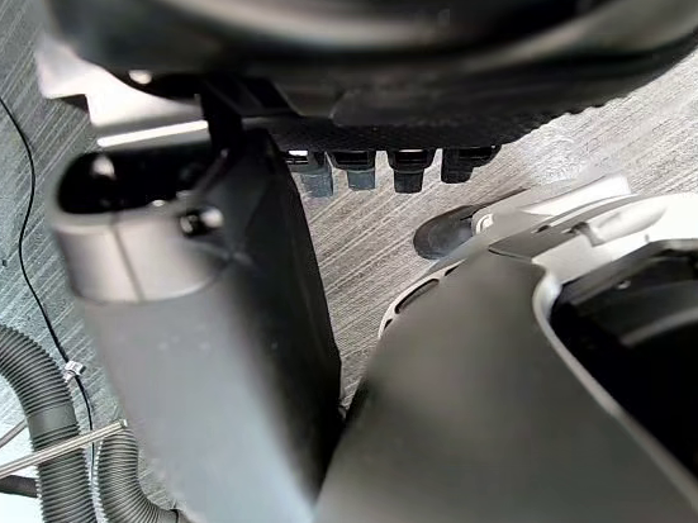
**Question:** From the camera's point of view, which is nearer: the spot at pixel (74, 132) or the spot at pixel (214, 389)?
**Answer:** spot at pixel (214, 389)

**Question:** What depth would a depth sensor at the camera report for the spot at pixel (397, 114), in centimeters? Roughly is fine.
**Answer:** 6

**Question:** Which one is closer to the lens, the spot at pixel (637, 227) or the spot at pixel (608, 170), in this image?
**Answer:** spot at pixel (637, 227)

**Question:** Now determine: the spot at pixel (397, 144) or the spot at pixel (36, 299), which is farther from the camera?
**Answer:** spot at pixel (36, 299)

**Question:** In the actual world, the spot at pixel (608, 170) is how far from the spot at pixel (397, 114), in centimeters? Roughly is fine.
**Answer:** 62

